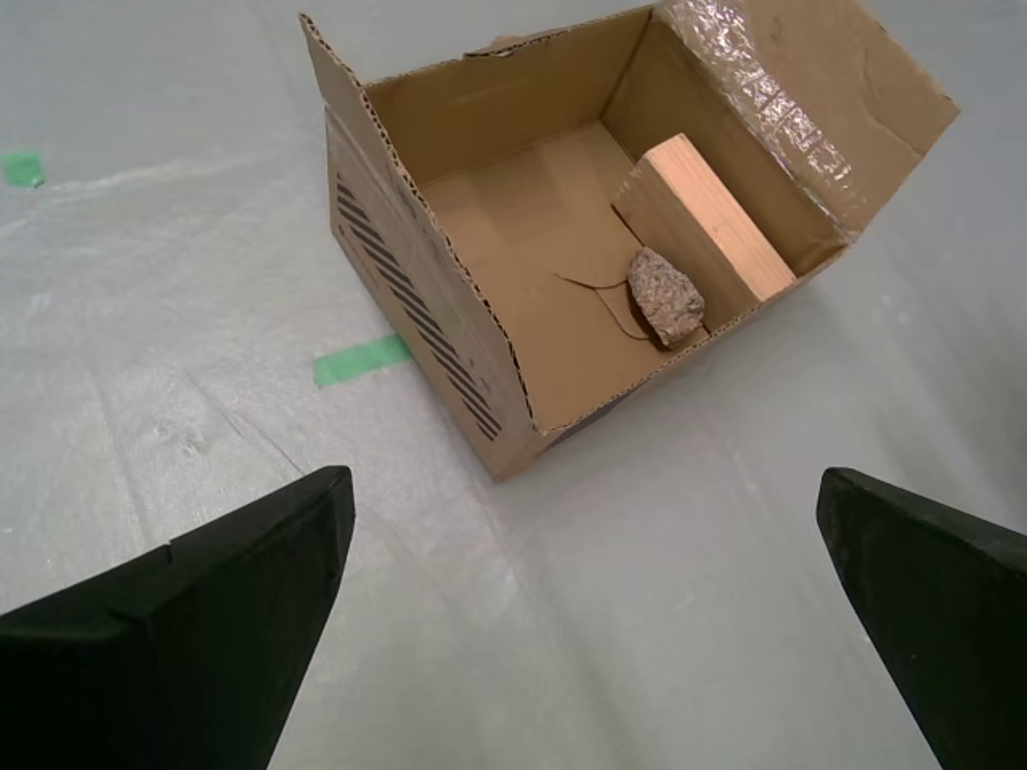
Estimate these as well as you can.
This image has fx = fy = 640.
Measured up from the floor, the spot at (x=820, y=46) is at 154 mm.
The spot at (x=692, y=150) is 72 mm above the floor.
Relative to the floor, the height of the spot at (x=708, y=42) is 118 mm.
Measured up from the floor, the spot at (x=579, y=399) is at 0 mm.
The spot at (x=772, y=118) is 118 mm above the floor.
